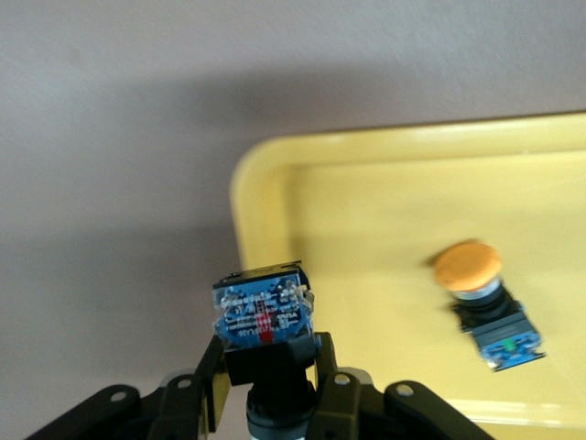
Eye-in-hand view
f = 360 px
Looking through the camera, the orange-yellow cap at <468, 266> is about 20.9 cm away.
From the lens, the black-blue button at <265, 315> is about 12.9 cm away.
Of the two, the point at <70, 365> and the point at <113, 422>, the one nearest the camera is the point at <113, 422>.
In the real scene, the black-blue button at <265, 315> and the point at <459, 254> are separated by 14.3 cm, point to point.
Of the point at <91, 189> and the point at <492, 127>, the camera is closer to the point at <492, 127>.
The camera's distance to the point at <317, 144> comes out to 19.3 cm.
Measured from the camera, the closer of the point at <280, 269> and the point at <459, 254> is the point at <280, 269>.
